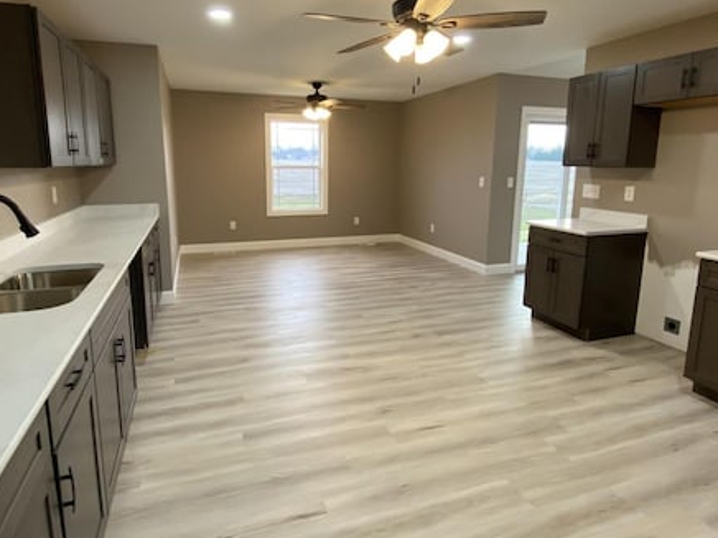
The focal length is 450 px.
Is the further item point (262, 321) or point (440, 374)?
point (262, 321)

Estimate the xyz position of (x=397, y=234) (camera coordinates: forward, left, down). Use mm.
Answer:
(8047, -665, -652)

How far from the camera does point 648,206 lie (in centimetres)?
379

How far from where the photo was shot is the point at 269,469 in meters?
2.21

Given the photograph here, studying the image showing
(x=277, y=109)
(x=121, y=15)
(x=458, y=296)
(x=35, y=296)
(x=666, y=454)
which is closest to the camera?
(x=35, y=296)

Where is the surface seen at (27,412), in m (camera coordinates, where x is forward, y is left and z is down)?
(0.99, 0.75, 0.32)

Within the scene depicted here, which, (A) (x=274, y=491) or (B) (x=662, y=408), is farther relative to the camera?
(B) (x=662, y=408)

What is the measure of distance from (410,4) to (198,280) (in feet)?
13.2

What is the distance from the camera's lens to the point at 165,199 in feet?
14.0

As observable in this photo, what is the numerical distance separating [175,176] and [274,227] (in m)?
1.80

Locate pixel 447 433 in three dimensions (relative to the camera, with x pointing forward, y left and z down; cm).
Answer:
(255, -47, 88)

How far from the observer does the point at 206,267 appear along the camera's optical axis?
5965mm

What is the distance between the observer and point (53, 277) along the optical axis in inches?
89.4

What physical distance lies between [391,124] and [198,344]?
17.6ft

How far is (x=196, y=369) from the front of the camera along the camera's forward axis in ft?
10.2

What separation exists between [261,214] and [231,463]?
207 inches

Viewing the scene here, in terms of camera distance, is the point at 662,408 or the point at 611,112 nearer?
the point at 662,408

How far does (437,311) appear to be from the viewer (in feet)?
14.6

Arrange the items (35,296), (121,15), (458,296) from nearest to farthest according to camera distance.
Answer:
(35,296), (121,15), (458,296)

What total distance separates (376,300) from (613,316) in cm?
212

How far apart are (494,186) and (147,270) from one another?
415 centimetres

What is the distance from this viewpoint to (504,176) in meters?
5.64

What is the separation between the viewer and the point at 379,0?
9.16ft
